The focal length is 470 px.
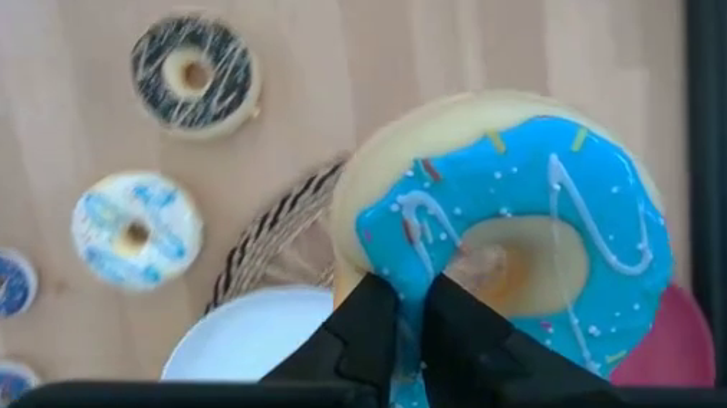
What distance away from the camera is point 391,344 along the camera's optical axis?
0.245 ft

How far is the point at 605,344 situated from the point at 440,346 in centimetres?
4.9

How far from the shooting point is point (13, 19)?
1.021 ft

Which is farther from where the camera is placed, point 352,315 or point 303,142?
point 303,142

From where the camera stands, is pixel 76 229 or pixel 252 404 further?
pixel 76 229

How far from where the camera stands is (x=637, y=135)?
1.143ft

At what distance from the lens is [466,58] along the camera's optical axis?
333 mm

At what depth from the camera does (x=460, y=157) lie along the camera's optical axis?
0.297 ft

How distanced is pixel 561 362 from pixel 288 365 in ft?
0.12

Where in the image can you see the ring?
(398, 246)

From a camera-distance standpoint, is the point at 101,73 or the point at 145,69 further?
the point at 101,73

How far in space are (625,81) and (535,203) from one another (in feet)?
1.01

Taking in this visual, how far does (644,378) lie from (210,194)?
352 mm

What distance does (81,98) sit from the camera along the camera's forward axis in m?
0.32

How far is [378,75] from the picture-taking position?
1.085 feet

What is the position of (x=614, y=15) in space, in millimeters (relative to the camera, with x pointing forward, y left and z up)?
(338, -179, 135)

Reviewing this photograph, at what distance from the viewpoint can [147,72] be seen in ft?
0.96

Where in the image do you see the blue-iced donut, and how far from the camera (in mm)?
[515,232], 96 mm

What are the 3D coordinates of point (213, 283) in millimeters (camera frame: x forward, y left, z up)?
(338, 111, -59)
